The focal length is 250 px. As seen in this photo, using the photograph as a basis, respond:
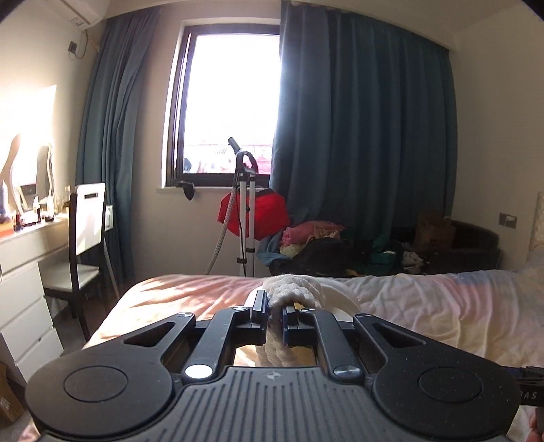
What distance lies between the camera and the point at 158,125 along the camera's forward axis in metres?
1.683

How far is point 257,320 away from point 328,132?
178.9 cm

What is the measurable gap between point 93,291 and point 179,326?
7.380 feet

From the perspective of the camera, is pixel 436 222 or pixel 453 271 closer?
pixel 453 271

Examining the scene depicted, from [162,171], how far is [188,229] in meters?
0.497

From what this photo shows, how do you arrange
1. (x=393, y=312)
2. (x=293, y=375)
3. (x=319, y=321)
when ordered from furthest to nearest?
(x=393, y=312) > (x=319, y=321) > (x=293, y=375)

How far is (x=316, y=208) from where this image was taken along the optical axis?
1.780m

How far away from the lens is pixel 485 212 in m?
1.505

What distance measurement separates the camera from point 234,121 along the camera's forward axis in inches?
72.49

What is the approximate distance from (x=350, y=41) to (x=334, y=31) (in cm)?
15.2

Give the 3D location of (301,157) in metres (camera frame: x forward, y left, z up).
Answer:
(1.701, -0.184, 0.554)

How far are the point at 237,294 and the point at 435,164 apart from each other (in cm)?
202.2

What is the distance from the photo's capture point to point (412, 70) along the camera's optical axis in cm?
159.1

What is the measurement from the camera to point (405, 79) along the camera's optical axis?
63.77 inches

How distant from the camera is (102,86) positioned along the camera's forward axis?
140.2cm

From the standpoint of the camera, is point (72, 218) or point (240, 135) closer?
point (72, 218)

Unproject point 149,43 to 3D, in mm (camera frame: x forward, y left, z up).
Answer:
(1437, 1037, 1597)

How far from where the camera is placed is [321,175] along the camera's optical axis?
5.707 ft

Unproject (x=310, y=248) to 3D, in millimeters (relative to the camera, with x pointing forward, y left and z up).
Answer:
(1368, -194, -59)

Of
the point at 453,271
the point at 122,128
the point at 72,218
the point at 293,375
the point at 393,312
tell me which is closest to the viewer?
the point at 293,375

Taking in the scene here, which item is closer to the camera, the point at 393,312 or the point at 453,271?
the point at 393,312

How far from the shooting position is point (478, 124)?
1.440 metres

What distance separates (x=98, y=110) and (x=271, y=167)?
1.479 metres
